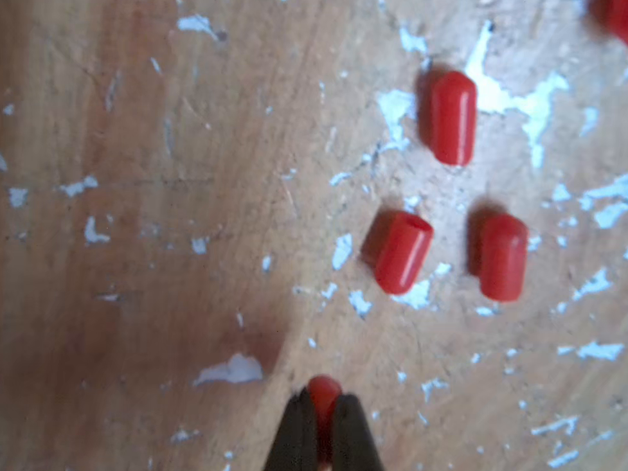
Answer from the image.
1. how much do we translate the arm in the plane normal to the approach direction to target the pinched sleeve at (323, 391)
0.1 cm to the right / 0.2 cm up.
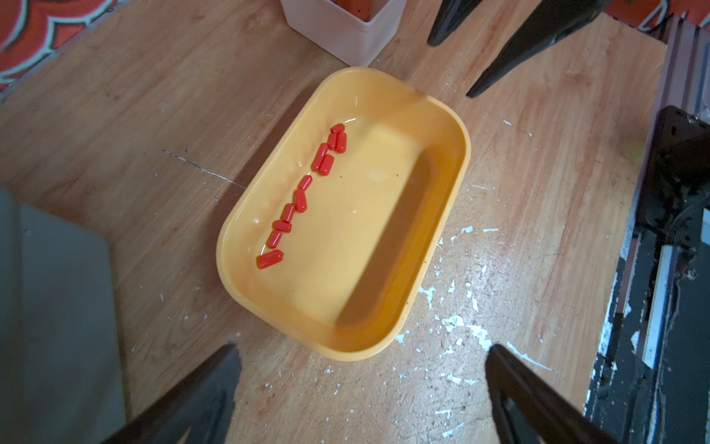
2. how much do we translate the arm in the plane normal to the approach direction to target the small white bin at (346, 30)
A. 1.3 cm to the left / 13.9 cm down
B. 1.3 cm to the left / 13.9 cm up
B. 1.3 cm to the left / 13.9 cm up
